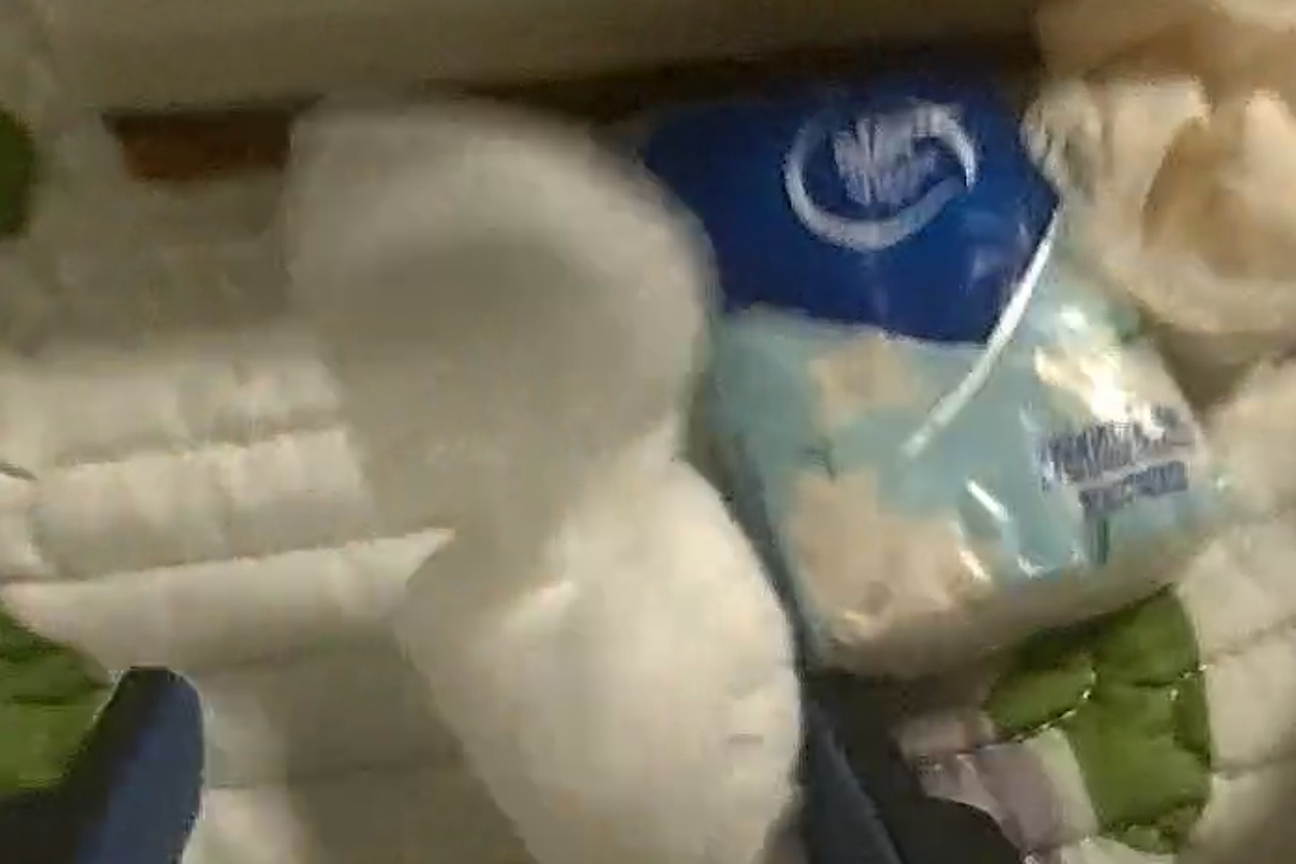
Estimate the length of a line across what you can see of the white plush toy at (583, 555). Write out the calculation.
True span ≈ 3.1 cm
Edges: (405, 596), (733, 522)
Span in pixels = √((733 − 405)² + (596 − 522)²) = 336 px
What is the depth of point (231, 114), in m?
0.16
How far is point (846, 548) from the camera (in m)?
0.11
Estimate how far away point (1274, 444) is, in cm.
13.0
